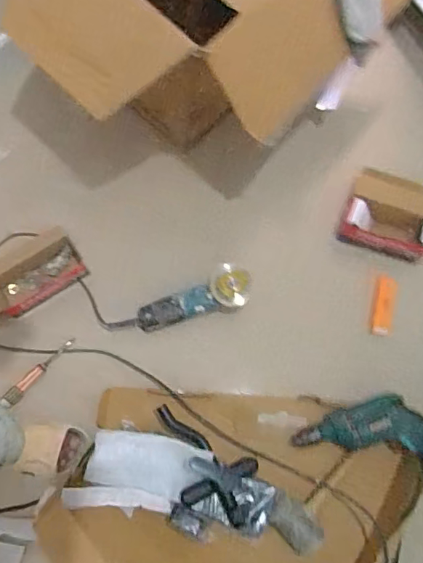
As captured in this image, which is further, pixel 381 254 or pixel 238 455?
pixel 381 254

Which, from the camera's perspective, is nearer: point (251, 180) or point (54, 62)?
point (54, 62)

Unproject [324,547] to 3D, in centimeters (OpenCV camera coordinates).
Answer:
(22.3, 52.6, 101.0)

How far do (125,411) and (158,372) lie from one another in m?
0.108

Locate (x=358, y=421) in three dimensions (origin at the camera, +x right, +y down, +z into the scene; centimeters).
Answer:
(30.6, 29.3, 106.8)

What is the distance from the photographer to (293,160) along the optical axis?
1251 mm

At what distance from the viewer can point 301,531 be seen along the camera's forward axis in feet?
3.254

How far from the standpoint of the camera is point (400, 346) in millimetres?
1160

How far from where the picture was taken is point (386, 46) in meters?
1.248

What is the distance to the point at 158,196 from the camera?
48.98 inches

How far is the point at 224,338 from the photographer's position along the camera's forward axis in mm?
1152

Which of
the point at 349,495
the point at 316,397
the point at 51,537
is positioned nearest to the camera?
the point at 51,537

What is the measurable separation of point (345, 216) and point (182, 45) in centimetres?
55.0

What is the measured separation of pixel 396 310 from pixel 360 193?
0.928 feet

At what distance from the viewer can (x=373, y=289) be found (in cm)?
119.1

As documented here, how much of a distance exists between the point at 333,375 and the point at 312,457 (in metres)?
0.184

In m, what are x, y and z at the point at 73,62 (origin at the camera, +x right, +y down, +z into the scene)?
(-0.250, -0.395, 0.917)

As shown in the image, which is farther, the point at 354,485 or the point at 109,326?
the point at 109,326

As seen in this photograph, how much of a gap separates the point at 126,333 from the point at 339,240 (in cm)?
53.7

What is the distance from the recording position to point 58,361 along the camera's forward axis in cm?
110.7

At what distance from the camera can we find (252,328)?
3.815ft

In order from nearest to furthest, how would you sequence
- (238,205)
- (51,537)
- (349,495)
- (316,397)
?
(51,537) → (349,495) → (316,397) → (238,205)

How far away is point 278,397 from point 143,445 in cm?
30.5
